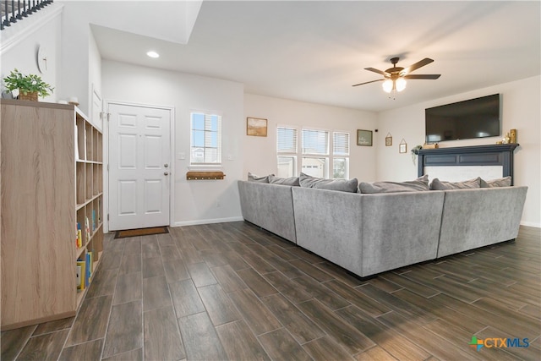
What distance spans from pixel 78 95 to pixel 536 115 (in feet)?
23.2

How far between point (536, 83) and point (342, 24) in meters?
4.14

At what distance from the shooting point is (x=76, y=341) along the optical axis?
1.39 m

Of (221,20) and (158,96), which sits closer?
(221,20)

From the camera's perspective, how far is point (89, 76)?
298cm

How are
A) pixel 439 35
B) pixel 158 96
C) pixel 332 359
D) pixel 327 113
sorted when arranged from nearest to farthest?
pixel 332 359, pixel 439 35, pixel 158 96, pixel 327 113

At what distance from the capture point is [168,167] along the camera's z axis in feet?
13.7

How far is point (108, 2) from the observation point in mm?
2986

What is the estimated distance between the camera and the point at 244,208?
178 inches

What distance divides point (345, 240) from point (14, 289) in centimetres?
235

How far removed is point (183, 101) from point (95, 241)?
8.56 ft

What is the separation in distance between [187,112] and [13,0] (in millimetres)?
2461

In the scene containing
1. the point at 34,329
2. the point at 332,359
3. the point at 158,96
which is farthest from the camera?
the point at 158,96

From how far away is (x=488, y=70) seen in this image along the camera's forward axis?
4.09m

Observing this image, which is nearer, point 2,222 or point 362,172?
point 2,222

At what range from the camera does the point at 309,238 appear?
2.79 metres

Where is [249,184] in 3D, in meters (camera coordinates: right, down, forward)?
(-0.34, 0.07, 4.09)

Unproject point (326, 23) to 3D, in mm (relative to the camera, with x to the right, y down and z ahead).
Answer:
(630, -1762, 2777)

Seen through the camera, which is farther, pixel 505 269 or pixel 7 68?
pixel 505 269

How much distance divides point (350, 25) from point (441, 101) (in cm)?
413

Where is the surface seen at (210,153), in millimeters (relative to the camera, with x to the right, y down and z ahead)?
(-1090, -495, 4535)

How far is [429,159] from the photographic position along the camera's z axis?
5.83m

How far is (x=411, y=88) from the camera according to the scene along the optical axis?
16.3 ft
